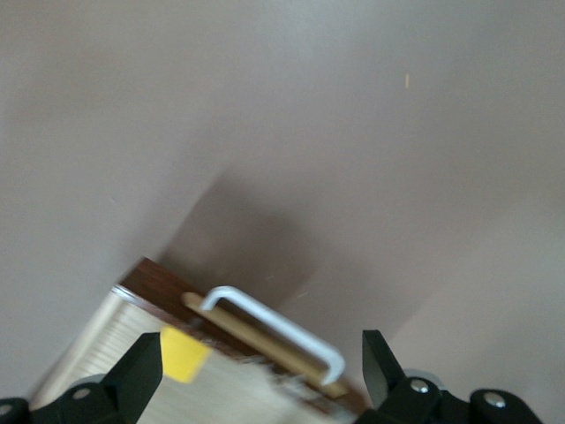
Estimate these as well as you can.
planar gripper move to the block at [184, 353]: left by 0.088 m, down by 0.100 m
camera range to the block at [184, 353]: 0.340 m
